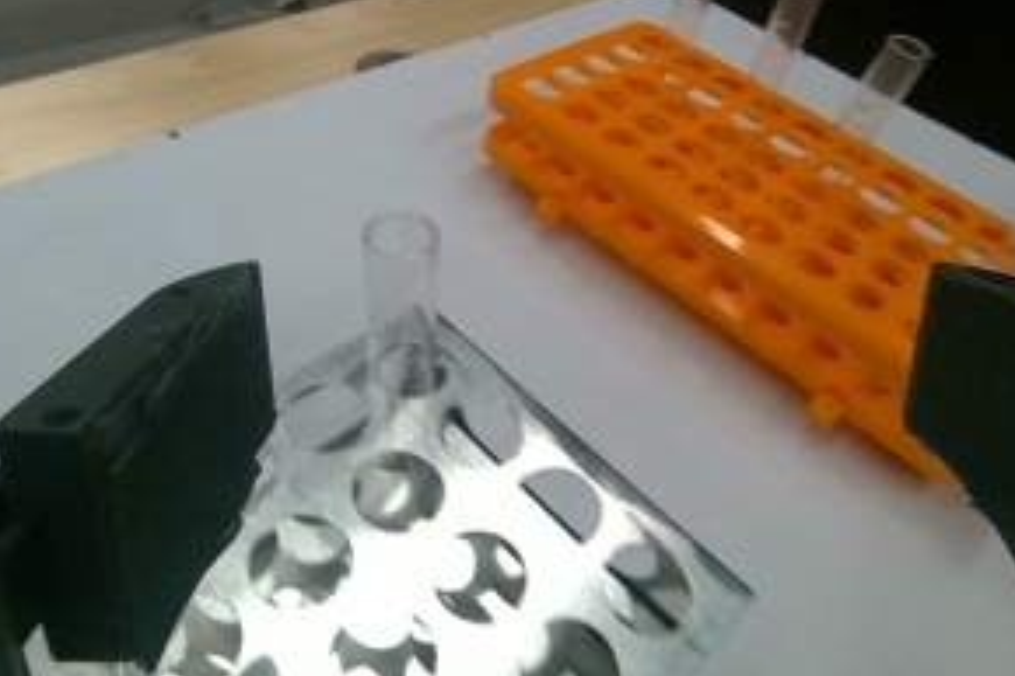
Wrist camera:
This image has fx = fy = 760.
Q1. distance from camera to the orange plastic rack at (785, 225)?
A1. 28.9 centimeters.

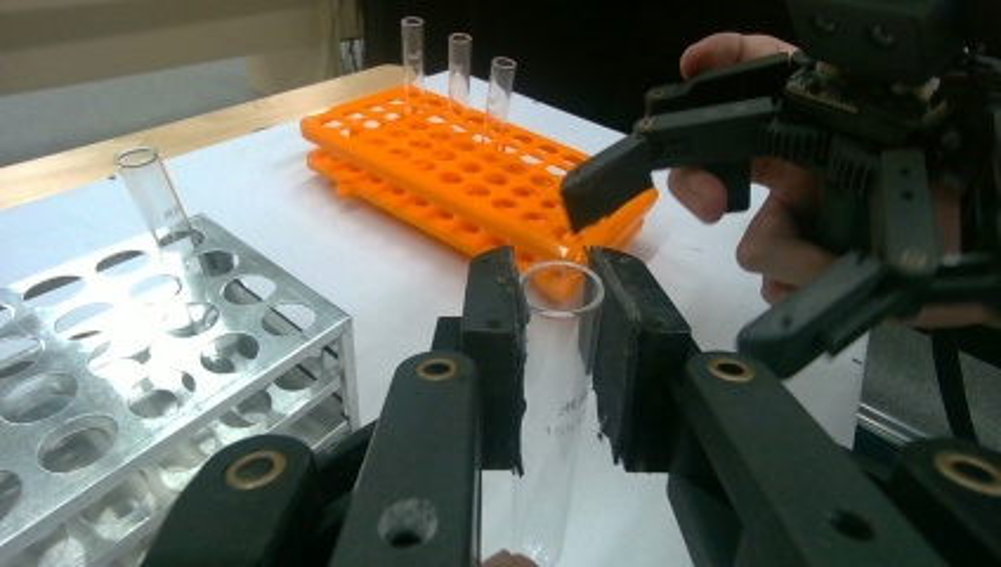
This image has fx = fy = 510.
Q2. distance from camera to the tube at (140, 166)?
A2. 18.9 centimeters.

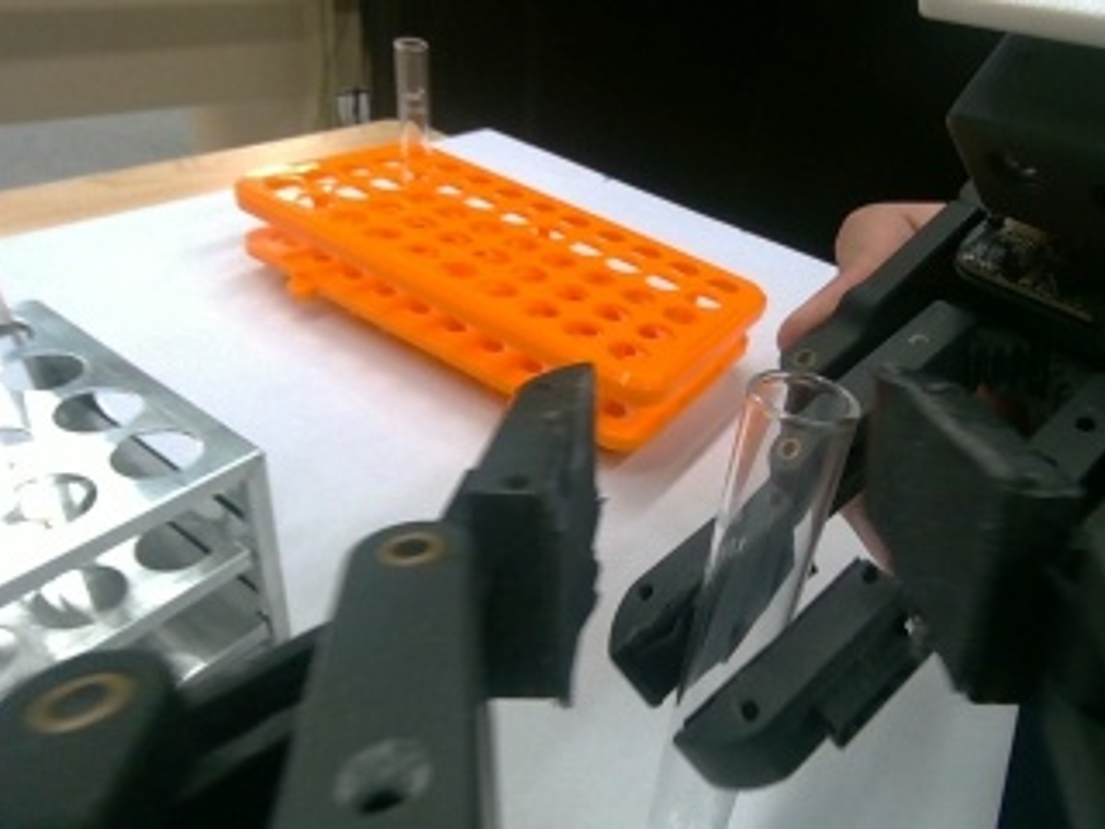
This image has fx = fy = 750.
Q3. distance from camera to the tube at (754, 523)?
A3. 10.7 centimeters.

